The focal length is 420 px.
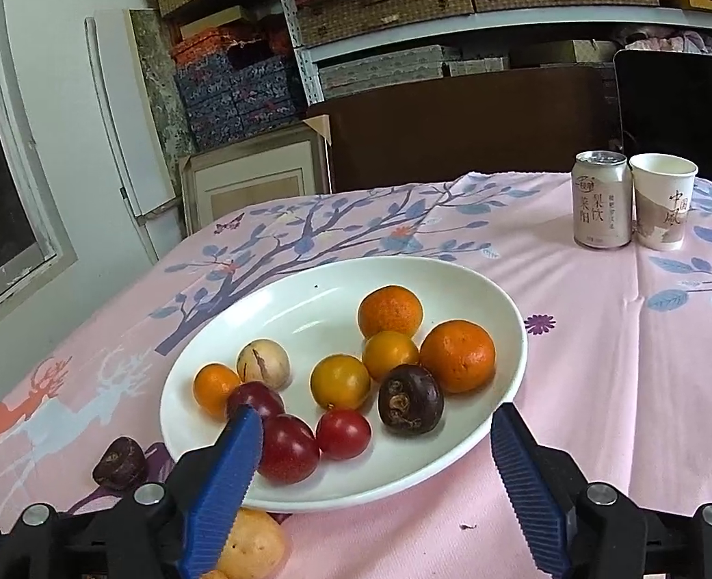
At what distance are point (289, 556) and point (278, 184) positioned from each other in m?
1.280

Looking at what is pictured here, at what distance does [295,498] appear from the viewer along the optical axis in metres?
0.208

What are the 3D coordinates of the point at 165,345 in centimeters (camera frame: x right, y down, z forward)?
(-20.1, 5.8, 41.1)

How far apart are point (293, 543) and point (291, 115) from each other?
1.423 meters

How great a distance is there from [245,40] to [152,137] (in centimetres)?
53.4

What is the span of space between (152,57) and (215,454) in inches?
69.92

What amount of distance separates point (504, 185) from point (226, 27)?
1.408 metres

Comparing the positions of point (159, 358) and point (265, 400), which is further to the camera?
point (159, 358)

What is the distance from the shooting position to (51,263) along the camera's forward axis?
1174 mm

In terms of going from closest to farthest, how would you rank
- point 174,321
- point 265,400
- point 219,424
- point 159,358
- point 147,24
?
point 265,400 < point 219,424 < point 159,358 < point 174,321 < point 147,24

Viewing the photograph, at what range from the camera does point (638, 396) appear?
8.23 inches

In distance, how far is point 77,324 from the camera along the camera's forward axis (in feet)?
3.970

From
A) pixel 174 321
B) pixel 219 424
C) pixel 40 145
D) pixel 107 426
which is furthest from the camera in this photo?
pixel 40 145

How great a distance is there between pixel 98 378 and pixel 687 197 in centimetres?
61.6

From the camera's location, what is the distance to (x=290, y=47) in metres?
1.325

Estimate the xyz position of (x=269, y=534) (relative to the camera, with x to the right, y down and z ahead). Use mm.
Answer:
(-44, 120, 180)

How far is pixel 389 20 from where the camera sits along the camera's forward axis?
3.384 feet

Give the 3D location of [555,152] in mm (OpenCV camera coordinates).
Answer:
(542, -381, 1021)

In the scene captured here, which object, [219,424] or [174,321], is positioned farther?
[174,321]

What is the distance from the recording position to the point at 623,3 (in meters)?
0.755

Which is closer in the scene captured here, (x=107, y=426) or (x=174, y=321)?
(x=107, y=426)

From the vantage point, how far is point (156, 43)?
4.442 feet

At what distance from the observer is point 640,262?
33.0 cm
